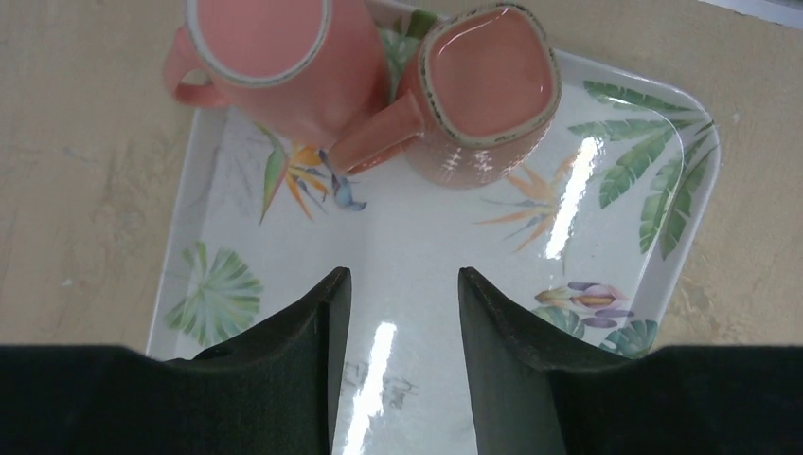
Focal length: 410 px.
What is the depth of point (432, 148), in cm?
17.5
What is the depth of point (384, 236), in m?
0.263
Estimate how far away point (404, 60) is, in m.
0.250
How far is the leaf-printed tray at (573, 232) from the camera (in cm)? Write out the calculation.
Physical size ≈ 34.6 cm
Edges: (155, 311), (698, 222)
Size in pixels = √((698 - 155)² + (311 - 222)²) = 550 px
Depth = focal length · physical size / size in pixels = 410 · 34.6 / 550 = 25.8 cm
